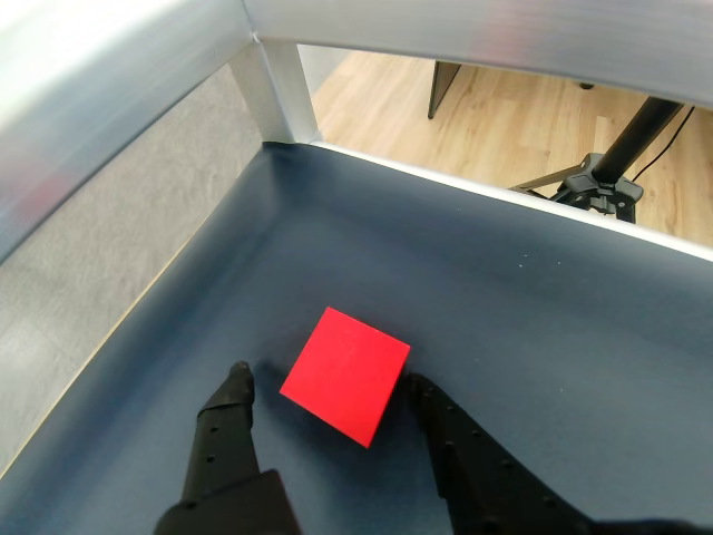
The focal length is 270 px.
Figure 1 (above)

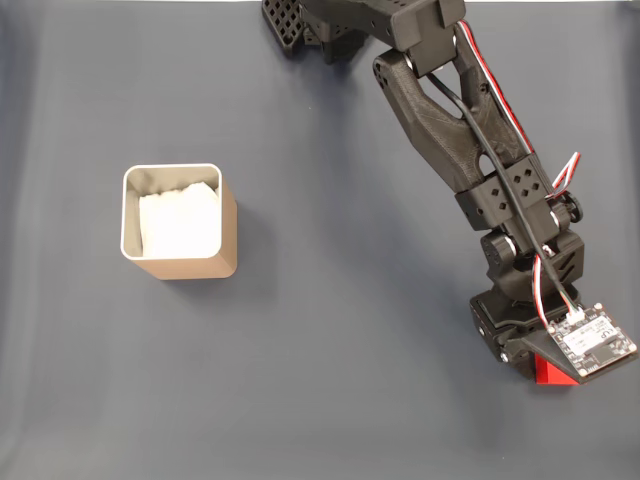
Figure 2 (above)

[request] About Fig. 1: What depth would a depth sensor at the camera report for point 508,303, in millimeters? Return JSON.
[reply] {"estimate_mm": 147}
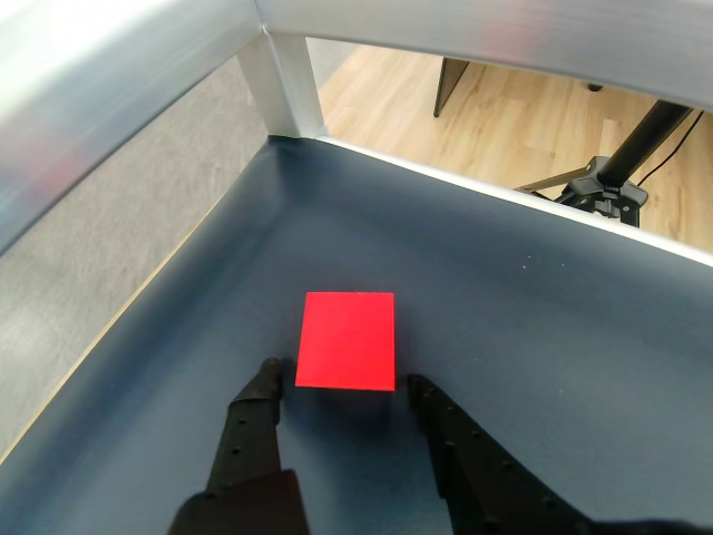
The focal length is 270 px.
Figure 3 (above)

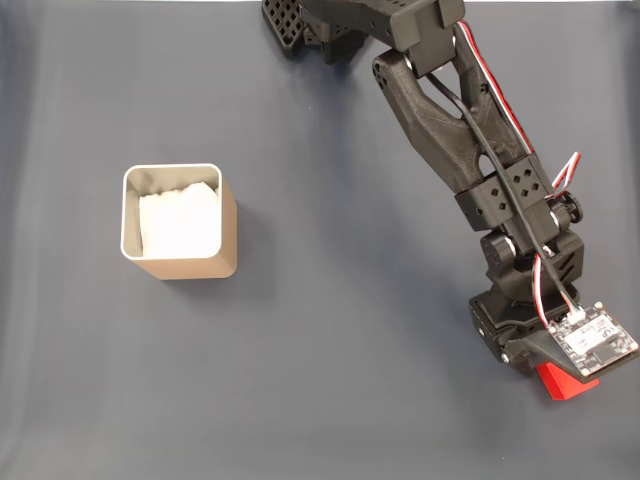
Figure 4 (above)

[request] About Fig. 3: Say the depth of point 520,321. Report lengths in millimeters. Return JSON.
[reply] {"estimate_mm": 143}
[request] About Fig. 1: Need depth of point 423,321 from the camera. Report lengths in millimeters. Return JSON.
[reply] {"estimate_mm": 147}
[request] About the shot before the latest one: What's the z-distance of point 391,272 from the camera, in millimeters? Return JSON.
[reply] {"estimate_mm": 161}
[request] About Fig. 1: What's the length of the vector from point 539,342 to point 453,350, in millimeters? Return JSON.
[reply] {"estimate_mm": 42}
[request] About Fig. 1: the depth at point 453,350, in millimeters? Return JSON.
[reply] {"estimate_mm": 140}
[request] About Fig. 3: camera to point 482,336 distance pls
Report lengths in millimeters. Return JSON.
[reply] {"estimate_mm": 141}
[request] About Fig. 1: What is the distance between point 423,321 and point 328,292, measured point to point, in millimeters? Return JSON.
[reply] {"estimate_mm": 56}
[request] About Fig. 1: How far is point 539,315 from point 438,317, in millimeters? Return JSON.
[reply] {"estimate_mm": 51}
